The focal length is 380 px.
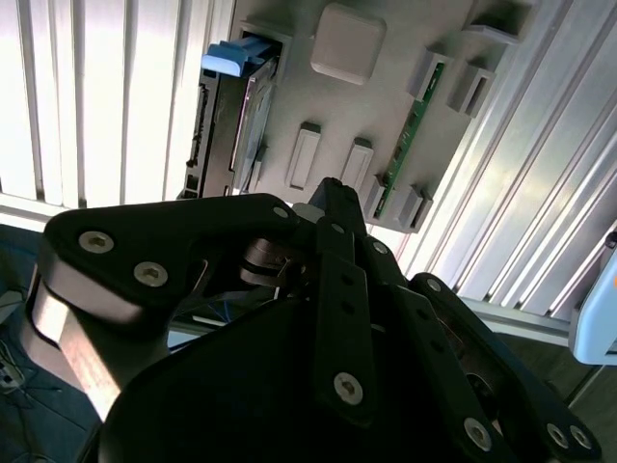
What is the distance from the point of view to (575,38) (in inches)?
11.63

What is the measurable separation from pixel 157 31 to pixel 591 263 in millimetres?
468

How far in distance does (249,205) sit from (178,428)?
6.5cm

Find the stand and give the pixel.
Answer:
(387, 57)

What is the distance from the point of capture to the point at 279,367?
74 millimetres

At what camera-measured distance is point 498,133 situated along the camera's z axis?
1.089ft

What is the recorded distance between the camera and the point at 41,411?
1.789 meters

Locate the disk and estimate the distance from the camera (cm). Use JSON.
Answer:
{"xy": [235, 116], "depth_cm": 17.7}

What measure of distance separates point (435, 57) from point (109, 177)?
0.301 meters

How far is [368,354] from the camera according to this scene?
0.244 ft

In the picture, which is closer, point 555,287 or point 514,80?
point 514,80

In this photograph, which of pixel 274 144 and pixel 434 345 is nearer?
pixel 434 345

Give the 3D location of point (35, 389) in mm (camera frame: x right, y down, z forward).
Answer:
(-1242, 728, 1719)

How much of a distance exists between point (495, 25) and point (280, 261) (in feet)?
0.893

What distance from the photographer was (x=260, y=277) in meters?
0.112

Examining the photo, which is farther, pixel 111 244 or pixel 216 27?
pixel 216 27

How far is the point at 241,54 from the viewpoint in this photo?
162 millimetres

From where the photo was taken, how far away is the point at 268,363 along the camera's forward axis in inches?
2.90

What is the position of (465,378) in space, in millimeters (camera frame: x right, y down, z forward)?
(31, 30, 75)
